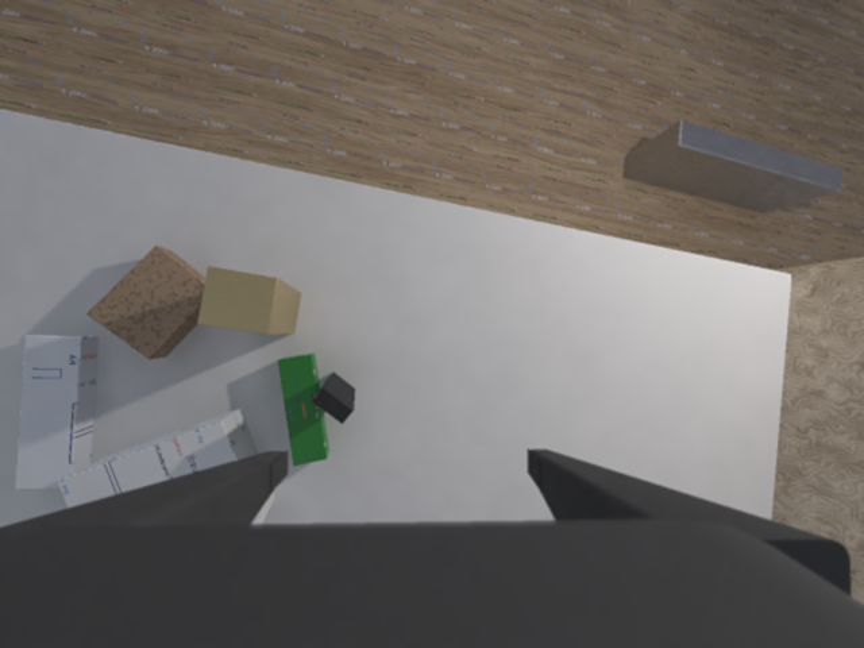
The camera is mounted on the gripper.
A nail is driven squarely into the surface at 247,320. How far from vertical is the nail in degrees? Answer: approximately 0°
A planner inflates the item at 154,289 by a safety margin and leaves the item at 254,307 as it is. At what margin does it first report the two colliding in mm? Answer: approximately 23 millimeters
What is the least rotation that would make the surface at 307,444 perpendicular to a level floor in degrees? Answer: approximately 90°
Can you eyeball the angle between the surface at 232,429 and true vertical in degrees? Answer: approximately 1°
